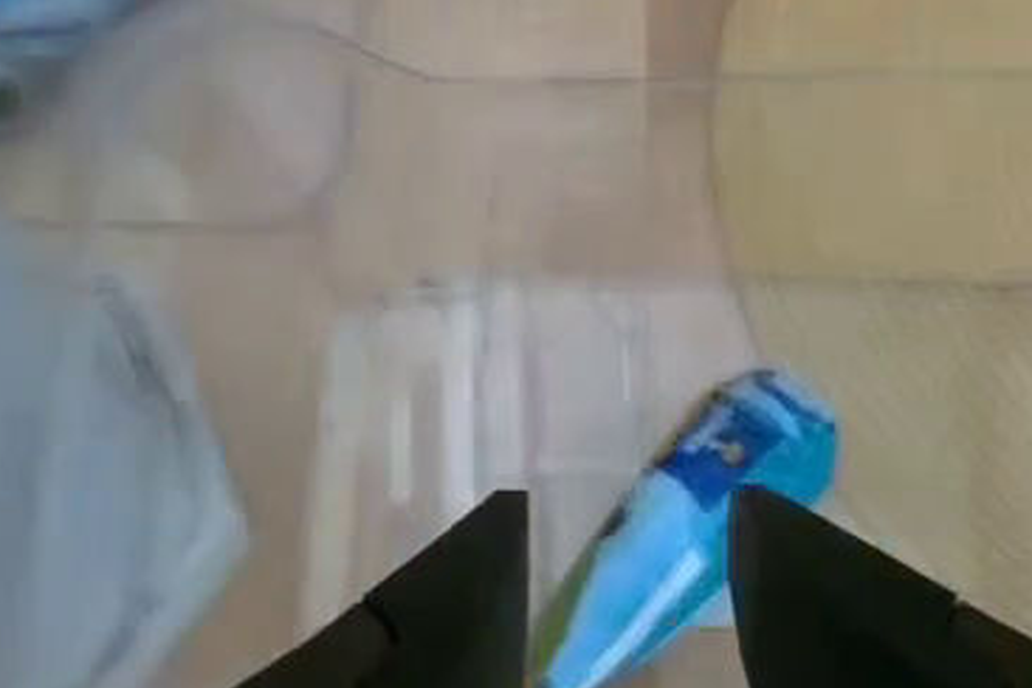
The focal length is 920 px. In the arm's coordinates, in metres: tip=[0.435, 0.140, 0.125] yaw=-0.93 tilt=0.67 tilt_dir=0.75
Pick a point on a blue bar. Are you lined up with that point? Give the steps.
Blue bar: at (669, 562)
Going straight down, the gripper lands at: (636, 600)
Gap right in the picture ≈ 0.007 m
Gap up in the picture ≈ 0.008 m
Picture right, in the arm's axes = (cos(yaw), sin(yaw)) = (cos(-0.93), sin(-0.93)) = (0.598, -0.802)
Picture up, in the arm's axes = (-sin(yaw), cos(yaw)) = (0.802, 0.598)
Move = gap right × picture right + gap up × picture up = 0.007 × (0.598, -0.802) + 0.008 × (0.802, 0.598) = (0.011, -0.001) m
Target = tip + move = (0.435, 0.140) + (0.011, -0.001) = (0.446, 0.139) m
Distance to move = √(0.011² + (-0.001)²) = 0.011 m
Lined up (within 0.02 m)? 0.011 < 0.02, so yes
